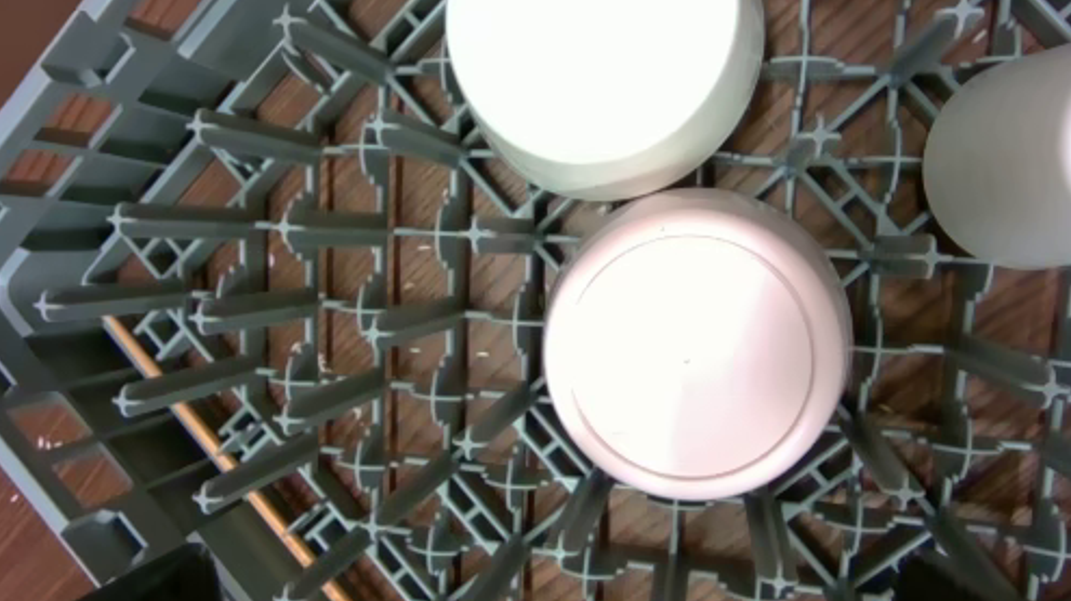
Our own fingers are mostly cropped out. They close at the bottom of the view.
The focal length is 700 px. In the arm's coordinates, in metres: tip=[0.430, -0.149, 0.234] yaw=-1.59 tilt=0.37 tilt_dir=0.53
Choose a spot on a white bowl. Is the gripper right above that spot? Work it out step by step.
White bowl: at (697, 351)
Where the gripper would land: (640, 382)
Offset right in the picture ≈ 0.019 m
Offset up in the picture ≈ 0.011 m
Picture right, in the arm's axes = (cos(yaw), sin(yaw)) = (cos(-1.59), sin(-1.59)) = (-0.019, -1.000)
Picture up, in the arm's axes = (-sin(yaw), cos(yaw)) = (1.000, -0.019)
Move = offset right × picture right + offset up × picture up = 0.019 × (-0.019, -1.000) + 0.011 × (1.000, -0.019) = (0.011, -0.019) m
Goal = tip + move = (0.430, -0.149) + (0.011, -0.019) = (0.441, -0.168) m
Length of the move = √(0.011² + (-0.019)²) = 0.022 m
Lined up (within 0.02 m)? 0.022 ≥ 0.02, so no
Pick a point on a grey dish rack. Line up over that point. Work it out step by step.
Grey dish rack: at (48, 269)
Where the gripper would land: (640, 382)
Offset right in the picture ≈ -0.301 m
Offset up in the picture ≈ 0.033 m
Picture right, in the arm's axes = (cos(yaw), sin(yaw)) = (cos(-1.59), sin(-1.59)) = (-0.019, -1.000)
Picture up, in the arm's axes = (-sin(yaw), cos(yaw)) = (1.000, -0.019)
Move = offset right × picture right + offset up × picture up = -0.301 × (-0.019, -1.000) + 0.033 × (1.000, -0.019) = (0.039, 0.300) m
Goal = tip + move = (0.430, -0.149) + (0.039, 0.300) = (0.469, 0.151) m
Length of the move = √(0.039² + 0.300²) = 0.303 m
Lined up before moving (within 0.02 m)? 0.303 ≥ 0.02, so no
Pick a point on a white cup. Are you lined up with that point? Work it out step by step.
White cup: at (600, 29)
Where the gripper would land: (640, 382)
Offset right in the picture ≈ -0.015 m
Offset up in the picture ≈ 0.116 m
Picture right, in the arm's axes = (cos(yaw), sin(yaw)) = (cos(-1.59), sin(-1.59)) = (-0.019, -1.000)
Picture up, in the arm's axes = (-sin(yaw), cos(yaw)) = (1.000, -0.019)
Move = offset right × picture right + offset up × picture up = -0.015 × (-0.019, -1.000) + 0.116 × (1.000, -0.019) = (0.116, 0.013) m
Goal = tip + move = (0.430, -0.149) + (0.116, 0.013) = (0.546, -0.136) m
Length of the move = √(0.116² + 0.013²) = 0.117 m
Lined up (within 0.02 m)? 0.117 ≥ 0.02, so no
